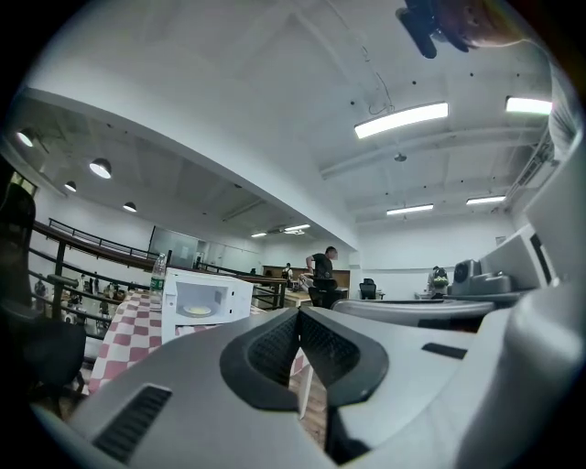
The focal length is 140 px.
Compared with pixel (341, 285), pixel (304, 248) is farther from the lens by 0.9 meters.
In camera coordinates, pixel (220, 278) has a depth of 0.7 meters.
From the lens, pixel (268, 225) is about 5.9 meters away.
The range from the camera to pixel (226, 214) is 5.2 meters.
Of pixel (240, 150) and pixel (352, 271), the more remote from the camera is pixel (352, 271).
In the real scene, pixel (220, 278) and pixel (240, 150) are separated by 1.7 meters, point to point.
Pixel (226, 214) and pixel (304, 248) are 3.5 meters apart.
